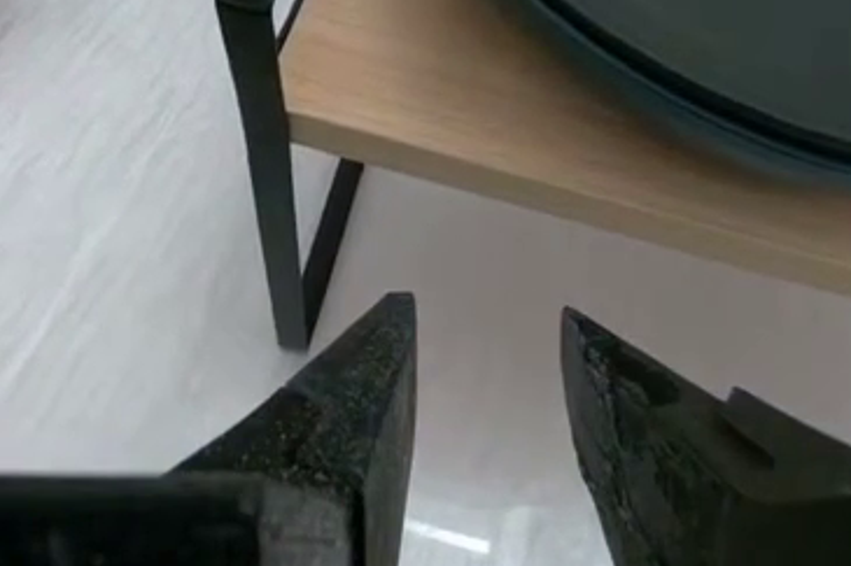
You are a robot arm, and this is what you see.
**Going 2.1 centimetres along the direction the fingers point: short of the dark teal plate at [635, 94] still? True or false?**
true

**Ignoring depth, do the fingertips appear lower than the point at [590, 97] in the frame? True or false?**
true

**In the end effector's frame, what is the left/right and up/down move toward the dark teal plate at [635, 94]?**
right by 3.4 centimetres; up by 2.2 centimetres

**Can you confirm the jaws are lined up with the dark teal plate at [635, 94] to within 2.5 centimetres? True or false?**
false

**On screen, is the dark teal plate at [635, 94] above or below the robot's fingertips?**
above

